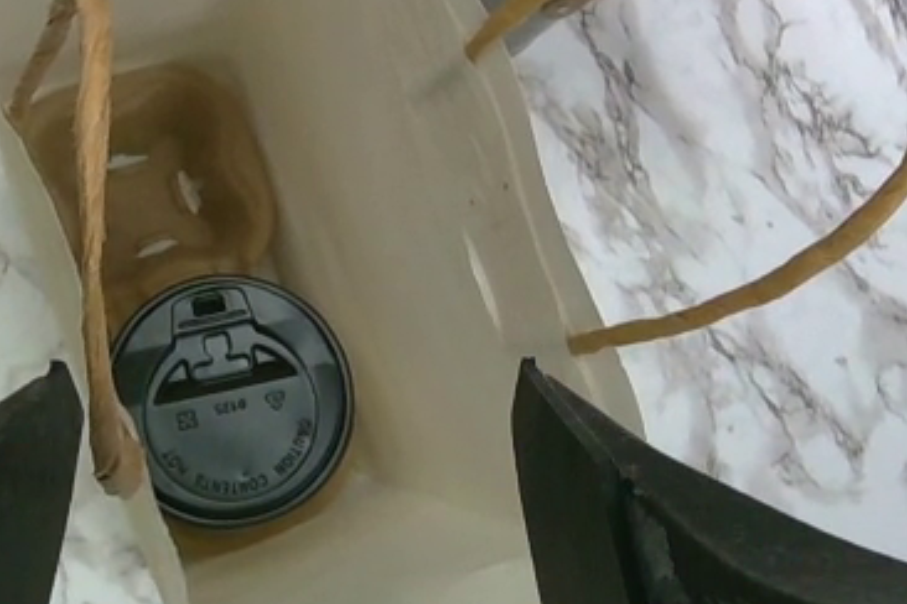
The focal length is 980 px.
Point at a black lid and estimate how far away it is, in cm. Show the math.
Location: (231, 375)
Endpoints: (198, 281), (282, 512)
Size in the image = √((282 - 198)² + (512 - 281)²) = 246 px
Actual size ≈ 8.4 cm
Depth = focal length × actual size / size in the image = 980 × 8.4 / 246 = 33.5 cm
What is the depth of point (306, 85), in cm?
34.8
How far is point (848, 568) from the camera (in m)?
0.075
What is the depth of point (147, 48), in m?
0.403
